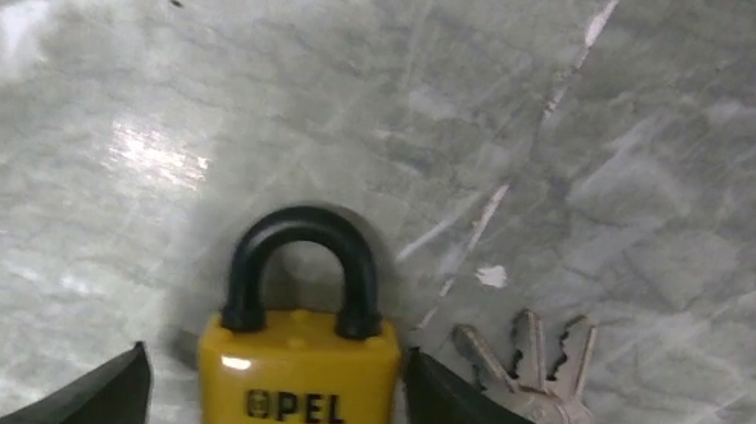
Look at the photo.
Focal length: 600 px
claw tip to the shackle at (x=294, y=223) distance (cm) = 3.8
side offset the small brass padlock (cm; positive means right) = +0.6
